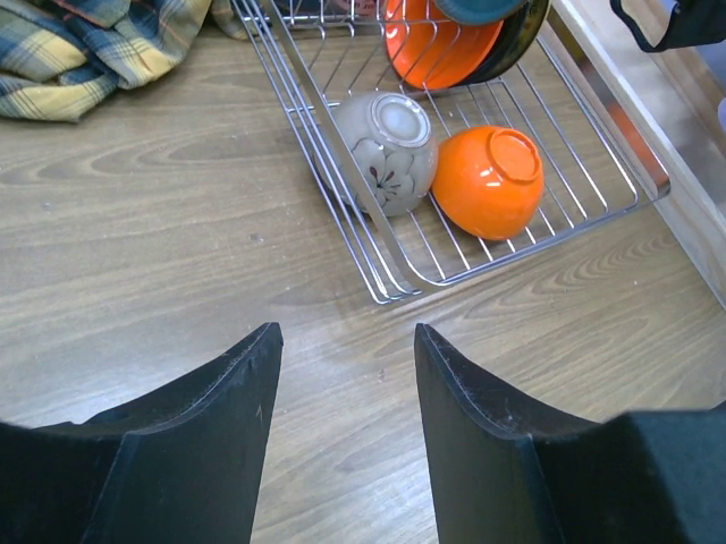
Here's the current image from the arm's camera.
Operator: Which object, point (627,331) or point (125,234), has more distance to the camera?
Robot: Point (627,331), it's more distant.
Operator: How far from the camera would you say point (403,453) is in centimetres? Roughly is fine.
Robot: About 35 cm.
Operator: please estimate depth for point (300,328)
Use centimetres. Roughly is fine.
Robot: Around 36 cm.
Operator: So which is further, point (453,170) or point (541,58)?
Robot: Point (541,58) is farther.
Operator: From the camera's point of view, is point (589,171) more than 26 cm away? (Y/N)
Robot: Y.
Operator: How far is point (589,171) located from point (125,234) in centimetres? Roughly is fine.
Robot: Roughly 53 cm in a straight line.
